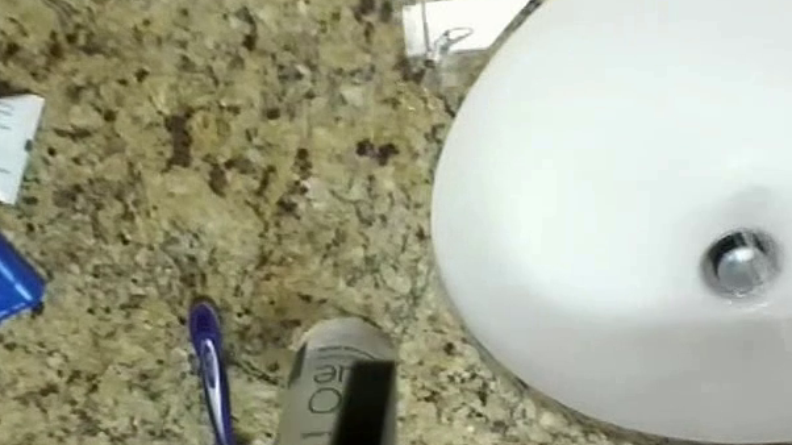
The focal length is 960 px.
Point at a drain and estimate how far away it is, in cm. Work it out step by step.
Pixel: (737, 263)
Endpoints: (701, 263), (778, 263)
Span in pixels = 778 − 701 = 77 px
Actual span ≈ 4.5 cm
Distance = focal length × actual span ÷ span in pixels = 960 × 4.5 ÷ 77 = 56.1 cm
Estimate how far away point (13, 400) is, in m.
0.566
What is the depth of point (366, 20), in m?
0.452
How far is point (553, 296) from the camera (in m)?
0.572
